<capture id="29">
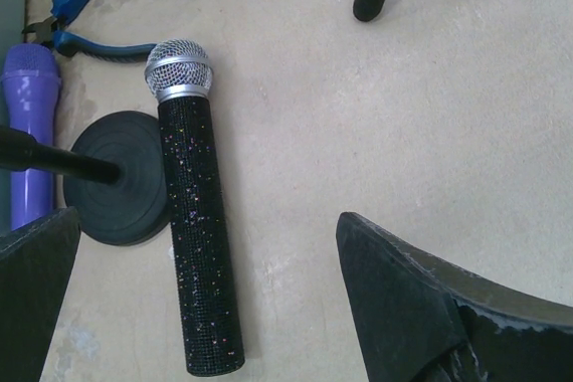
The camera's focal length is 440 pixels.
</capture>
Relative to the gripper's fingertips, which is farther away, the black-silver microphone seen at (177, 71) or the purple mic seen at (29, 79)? the purple mic
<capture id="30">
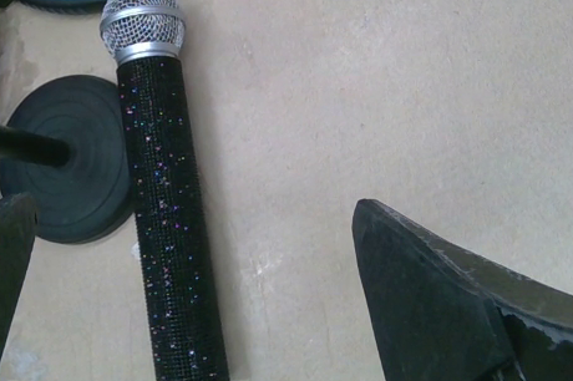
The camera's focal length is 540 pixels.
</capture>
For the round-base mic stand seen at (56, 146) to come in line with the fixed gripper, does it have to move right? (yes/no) yes
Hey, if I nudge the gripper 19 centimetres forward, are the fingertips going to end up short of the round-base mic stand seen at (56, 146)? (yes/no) no
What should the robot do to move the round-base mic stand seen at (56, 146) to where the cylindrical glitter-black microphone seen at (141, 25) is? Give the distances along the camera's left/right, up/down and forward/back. 5.5 centimetres to the right, 7.0 centimetres up and 2.2 centimetres back
